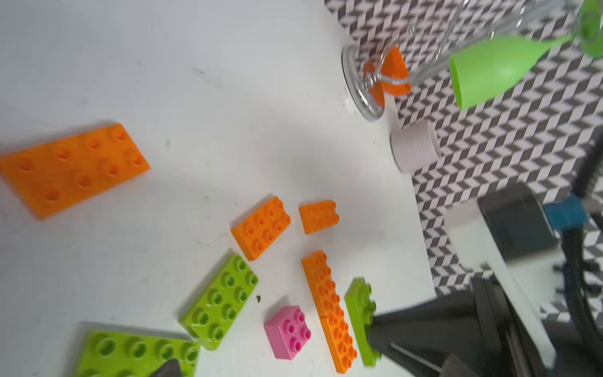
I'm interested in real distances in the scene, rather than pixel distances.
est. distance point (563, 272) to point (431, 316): 8.1 centimetres.
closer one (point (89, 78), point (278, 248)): Point (89, 78).
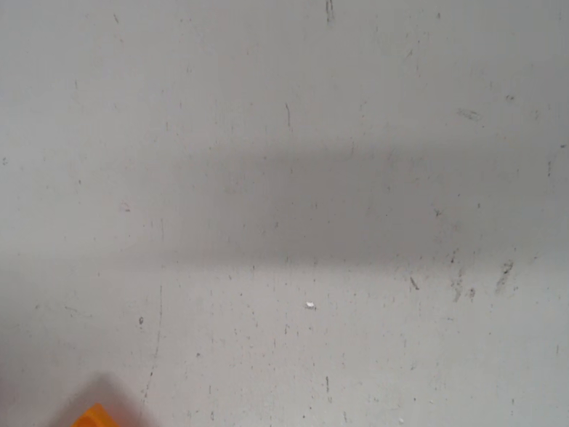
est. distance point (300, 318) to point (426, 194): 6.4 centimetres.
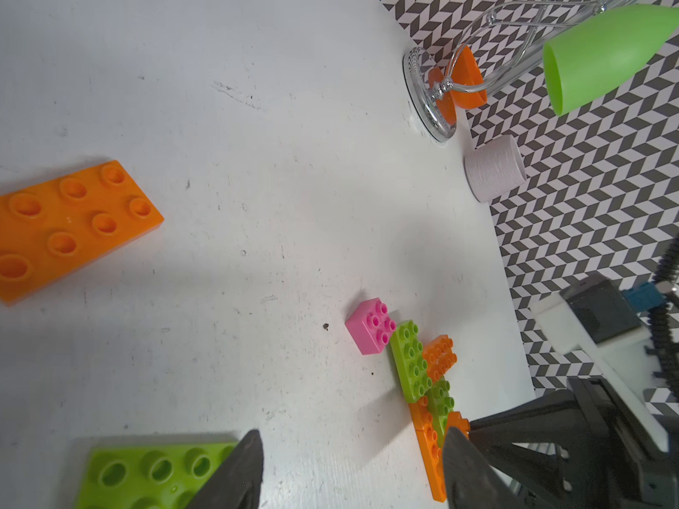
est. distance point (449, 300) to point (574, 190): 48.7 centimetres.
